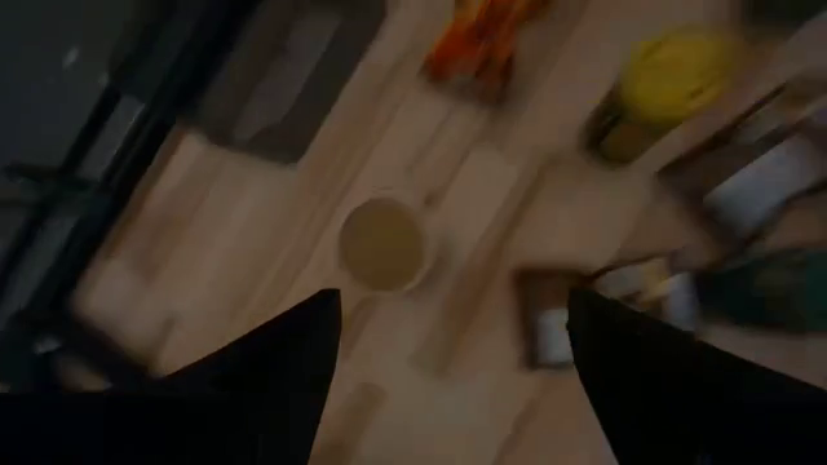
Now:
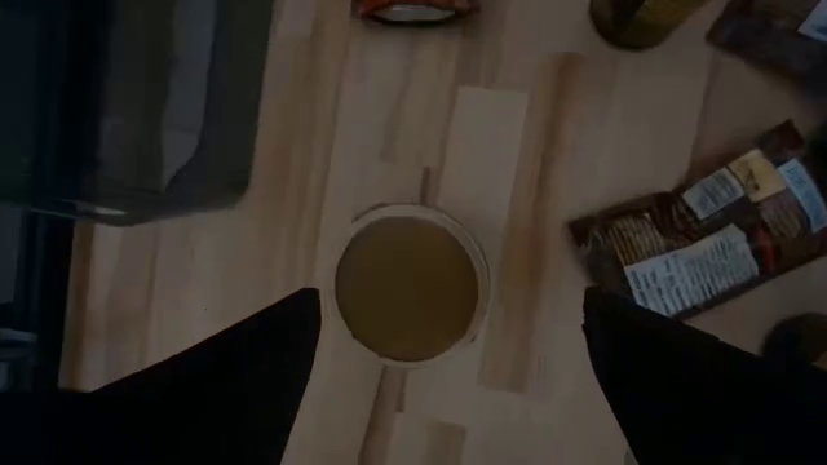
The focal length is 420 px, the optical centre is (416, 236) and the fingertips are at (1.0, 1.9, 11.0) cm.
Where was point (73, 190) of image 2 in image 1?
[182, 111]
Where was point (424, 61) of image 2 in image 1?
[455, 123]
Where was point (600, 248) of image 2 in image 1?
[528, 294]
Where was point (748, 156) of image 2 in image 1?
[656, 262]
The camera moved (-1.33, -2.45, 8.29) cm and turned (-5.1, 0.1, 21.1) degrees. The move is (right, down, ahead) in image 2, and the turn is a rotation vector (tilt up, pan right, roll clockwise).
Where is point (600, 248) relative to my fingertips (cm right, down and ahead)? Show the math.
Same point in image 1: (528, 294)
Lens distortion: small
With the camera's turn undone = (528, 294) rotated by (5.1, -0.1, -21.1) degrees = (533, 213)
Shift in x = 533 - 600 = -67 px
Pixels from centre = 533 - 416 = 117 px
Depth = (focal length * move right - pixels from centre * move ahead) / shift = (420 * (-1.33) - 117 * 8.29) / (-67) = (-558.6 - 969.93) / (-67) = -1528.53 / (-67) = 22.8 cm
Right of the camera = (x - centre x) * depth / focal length = (600 - 416) * 22.8 / 420 = 10.0 cm
Down from the camera = (y - centre y) * depth / focal length = (248 - 236) * 22.8 / 420 = 0.7 cm
Offset = (right, down, depth) - fingertips = (10.0, 0.7, 22.8) - (1.0, 1.9, 11.0) = (9.0, -1.2, 11.8) cm
Would closing now pinch that exact spot? no
